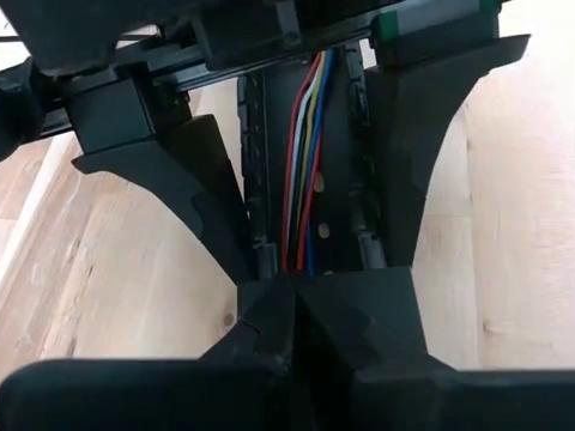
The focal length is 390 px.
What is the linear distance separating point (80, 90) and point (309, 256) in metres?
0.079

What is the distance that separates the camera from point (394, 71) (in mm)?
104

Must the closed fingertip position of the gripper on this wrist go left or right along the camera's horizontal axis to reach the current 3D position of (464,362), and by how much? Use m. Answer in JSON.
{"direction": "right", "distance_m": 0.055}

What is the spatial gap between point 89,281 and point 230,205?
8.0 cm

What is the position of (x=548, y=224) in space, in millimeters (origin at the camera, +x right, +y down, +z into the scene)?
(89, 3, 141)

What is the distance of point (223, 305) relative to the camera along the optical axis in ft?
0.470

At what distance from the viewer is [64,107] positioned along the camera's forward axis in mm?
100

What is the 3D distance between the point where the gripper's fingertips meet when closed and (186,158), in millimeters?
47

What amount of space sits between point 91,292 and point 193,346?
51 millimetres

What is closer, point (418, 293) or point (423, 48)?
point (423, 48)

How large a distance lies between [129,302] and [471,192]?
13.8 centimetres

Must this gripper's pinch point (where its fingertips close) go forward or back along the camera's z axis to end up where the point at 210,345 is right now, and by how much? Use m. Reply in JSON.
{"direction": "forward", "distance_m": 0.029}

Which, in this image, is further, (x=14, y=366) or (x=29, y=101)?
(x=14, y=366)

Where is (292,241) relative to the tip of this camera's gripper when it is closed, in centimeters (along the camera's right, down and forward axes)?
(0.0, -1.1, 1.2)

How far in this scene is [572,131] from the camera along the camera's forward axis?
0.153 m

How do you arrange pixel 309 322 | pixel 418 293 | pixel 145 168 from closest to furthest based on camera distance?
1. pixel 309 322
2. pixel 145 168
3. pixel 418 293

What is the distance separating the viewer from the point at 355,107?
0.418 feet

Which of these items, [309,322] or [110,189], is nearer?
[309,322]

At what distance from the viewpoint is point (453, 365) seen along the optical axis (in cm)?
12.8

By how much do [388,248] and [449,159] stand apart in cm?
6.2

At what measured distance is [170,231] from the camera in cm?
16.0

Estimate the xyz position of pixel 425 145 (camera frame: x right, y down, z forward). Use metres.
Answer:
(0.038, -0.019, 0.112)

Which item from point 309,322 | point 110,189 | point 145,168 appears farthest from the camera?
point 110,189

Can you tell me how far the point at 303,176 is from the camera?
12.2cm

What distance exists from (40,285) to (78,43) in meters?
0.126

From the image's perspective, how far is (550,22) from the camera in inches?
6.91

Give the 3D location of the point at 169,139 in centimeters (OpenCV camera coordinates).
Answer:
(-3.3, -2.1, 10.7)
